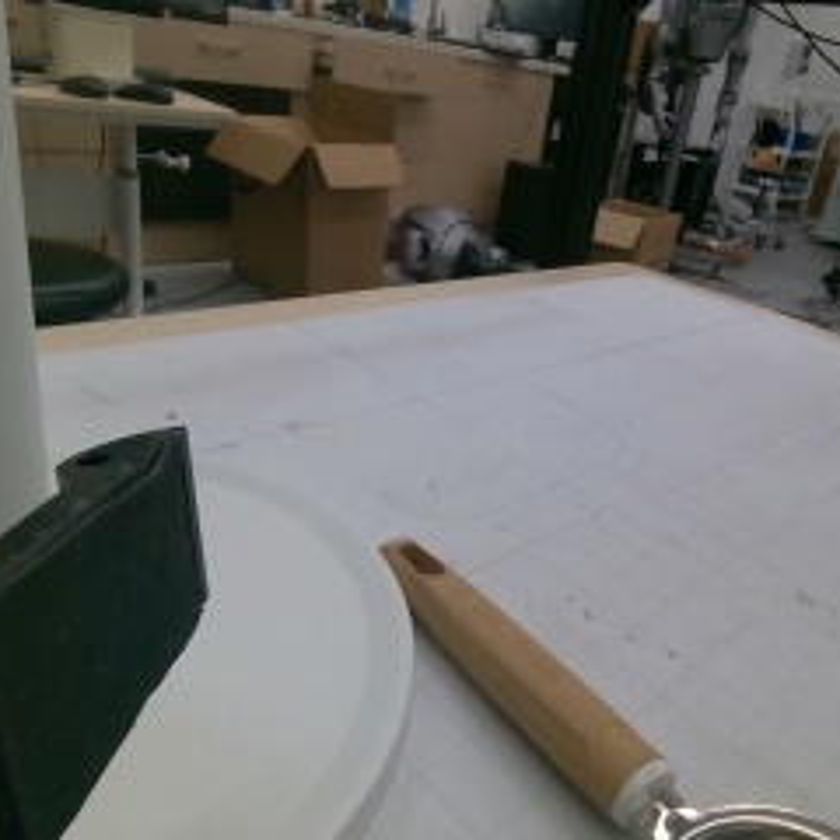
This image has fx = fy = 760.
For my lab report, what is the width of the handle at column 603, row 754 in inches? The handle at column 603, row 754: about 0.8in.
